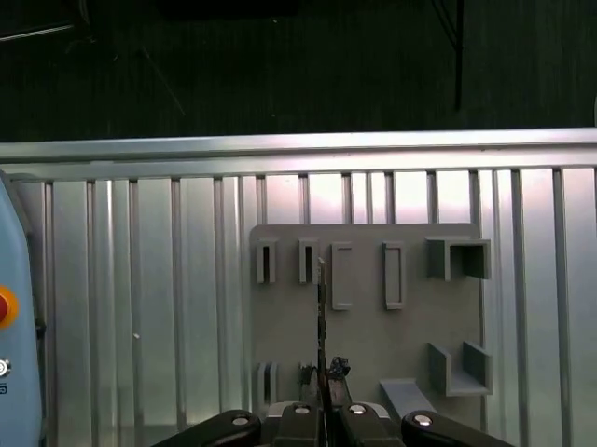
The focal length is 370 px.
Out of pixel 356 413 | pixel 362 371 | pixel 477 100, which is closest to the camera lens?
pixel 356 413

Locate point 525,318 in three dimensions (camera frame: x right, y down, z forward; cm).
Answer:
(21.3, 8.4, 34.1)

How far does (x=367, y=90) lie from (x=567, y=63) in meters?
0.632

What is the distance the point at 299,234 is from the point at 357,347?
0.379 ft

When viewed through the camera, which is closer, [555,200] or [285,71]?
[555,200]

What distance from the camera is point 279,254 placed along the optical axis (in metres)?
0.336

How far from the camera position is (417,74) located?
114.8 cm

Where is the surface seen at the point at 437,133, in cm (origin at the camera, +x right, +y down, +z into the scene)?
(13.1, -8.9, 34.5)

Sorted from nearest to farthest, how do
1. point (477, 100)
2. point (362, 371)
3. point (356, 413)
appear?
point (356, 413), point (362, 371), point (477, 100)

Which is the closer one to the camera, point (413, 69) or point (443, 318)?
point (443, 318)

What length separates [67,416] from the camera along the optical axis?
1.108 feet

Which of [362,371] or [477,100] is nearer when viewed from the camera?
[362,371]

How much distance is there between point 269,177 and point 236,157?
0.036m

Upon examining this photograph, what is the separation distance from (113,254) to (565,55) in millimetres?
1407

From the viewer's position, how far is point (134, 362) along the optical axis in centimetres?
34.1

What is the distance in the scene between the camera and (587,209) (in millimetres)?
345

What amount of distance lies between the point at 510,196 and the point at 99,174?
38.5 centimetres

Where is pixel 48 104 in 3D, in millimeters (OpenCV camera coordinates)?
(-793, -397, 1168)

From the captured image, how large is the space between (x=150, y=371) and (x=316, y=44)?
110.6 cm

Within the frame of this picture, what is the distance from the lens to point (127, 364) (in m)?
0.339

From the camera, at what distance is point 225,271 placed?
0.342 m

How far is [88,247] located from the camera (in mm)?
341

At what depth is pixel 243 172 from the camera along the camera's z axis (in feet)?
1.130
